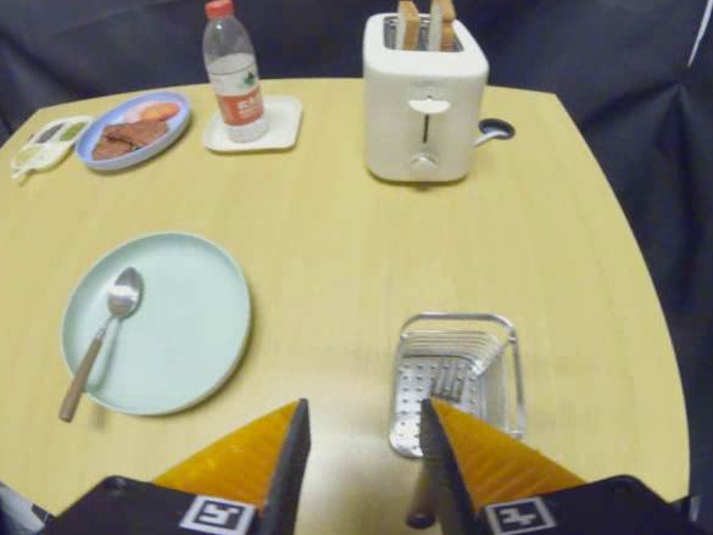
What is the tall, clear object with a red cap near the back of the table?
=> A plastic bottle
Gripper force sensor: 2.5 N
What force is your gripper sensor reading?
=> 2.5 N
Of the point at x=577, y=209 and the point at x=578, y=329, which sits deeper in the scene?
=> the point at x=577, y=209
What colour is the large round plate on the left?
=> The large round plate is pale mint green.
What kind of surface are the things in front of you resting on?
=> They are on a light, wood-coloured tabletop.
